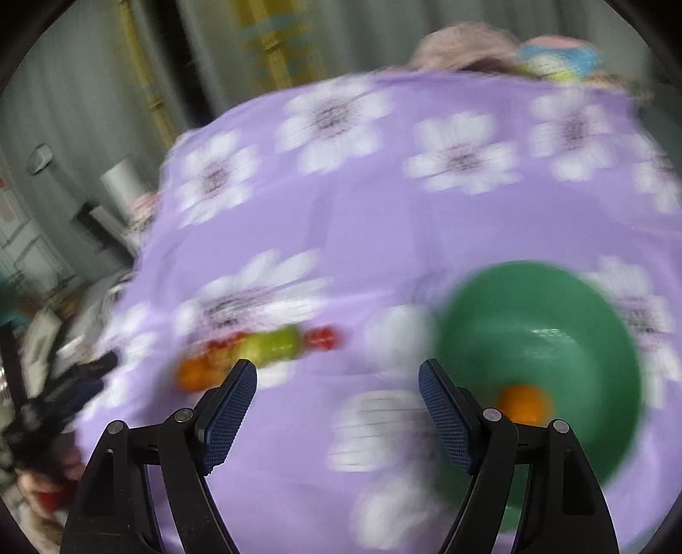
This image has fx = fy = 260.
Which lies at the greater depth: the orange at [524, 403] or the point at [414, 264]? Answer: the point at [414, 264]
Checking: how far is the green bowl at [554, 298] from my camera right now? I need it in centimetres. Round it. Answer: 19cm
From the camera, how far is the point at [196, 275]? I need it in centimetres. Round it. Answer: 43cm
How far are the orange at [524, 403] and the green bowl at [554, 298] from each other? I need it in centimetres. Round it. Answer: 11cm
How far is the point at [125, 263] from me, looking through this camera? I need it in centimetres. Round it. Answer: 112cm
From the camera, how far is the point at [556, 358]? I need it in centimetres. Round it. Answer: 19cm
